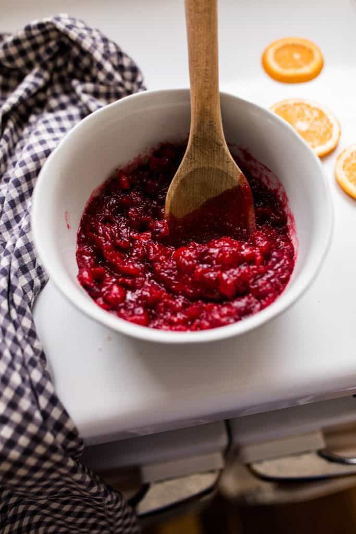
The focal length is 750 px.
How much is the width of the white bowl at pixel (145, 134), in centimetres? Around 24.2 cm.
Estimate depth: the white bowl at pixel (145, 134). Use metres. Around 0.656 m.
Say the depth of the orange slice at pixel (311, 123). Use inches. Around 28.1 in.
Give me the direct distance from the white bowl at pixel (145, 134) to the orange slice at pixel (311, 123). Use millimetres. Around 167 mm.
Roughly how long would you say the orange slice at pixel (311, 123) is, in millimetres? Around 67 mm.
